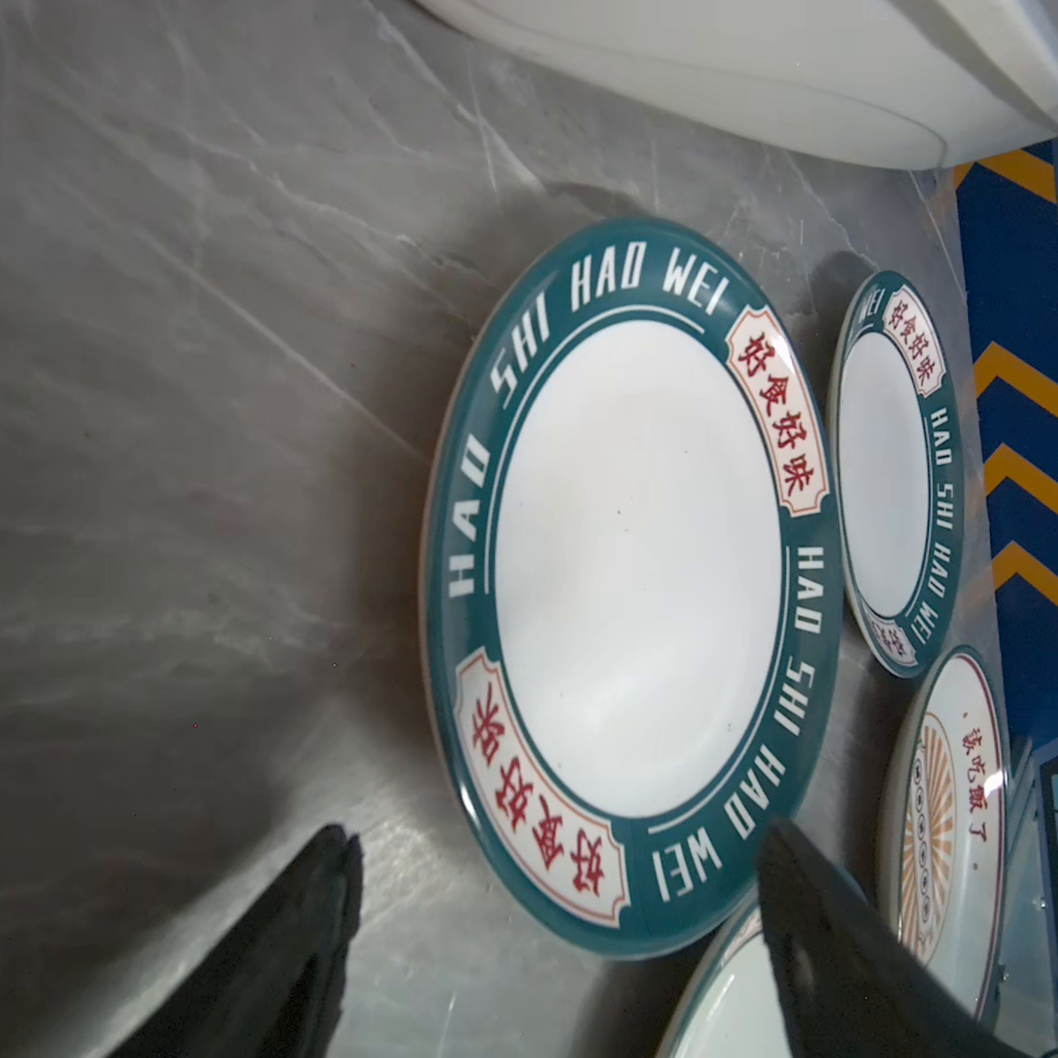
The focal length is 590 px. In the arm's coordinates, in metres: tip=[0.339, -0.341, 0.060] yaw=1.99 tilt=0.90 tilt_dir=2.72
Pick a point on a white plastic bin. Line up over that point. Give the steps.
White plastic bin: at (876, 82)
Spot straight below the gripper: (467, 817)
Gap right in the picture: about 0.095 m
Gap up in the picture: about 0.162 m
Picture right, in the arm's axes = (cos(yaw), sin(yaw)) = (cos(1.99), sin(1.99)) = (-0.407, 0.913)
Picture up, in the arm's axes = (-sin(yaw), cos(yaw)) = (-0.913, -0.407)
Move = gap right * picture right + gap up * picture up = 0.095 * (-0.407, 0.913) + 0.162 * (-0.913, -0.407) = (-0.187, 0.021) m
Goal = tip + move = (0.339, -0.341) + (-0.187, 0.021) = (0.152, -0.320) m
Length of the move = sqrt((-0.187)^2 + 0.021^2) = 0.188 m
Already lined up (within 0.02 m)? 0.188 >= 0.02, so no
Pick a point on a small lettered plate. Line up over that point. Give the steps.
Small lettered plate: at (942, 813)
Spot straight below the gripper: (467, 817)
Gap right in the picture: about 0.350 m
Gap up in the picture: about -0.092 m
Picture right, in the arm's axes = (cos(yaw), sin(yaw)) = (cos(1.99), sin(1.99)) = (-0.407, 0.913)
Picture up, in the arm's axes = (-sin(yaw), cos(yaw)) = (-0.913, -0.407)
Move = gap right * picture right + gap up * picture up = 0.350 * (-0.407, 0.913) + (-0.092) * (-0.913, -0.407) = (-0.058, 0.357) m
Goal = tip + move = (0.339, -0.341) + (-0.058, 0.357) = (0.281, 0.016) m
Length of the move = sqrt((-0.058)^2 + 0.357^2) = 0.362 m
Already lined up (within 0.02 m)? 0.362 >= 0.02, so no
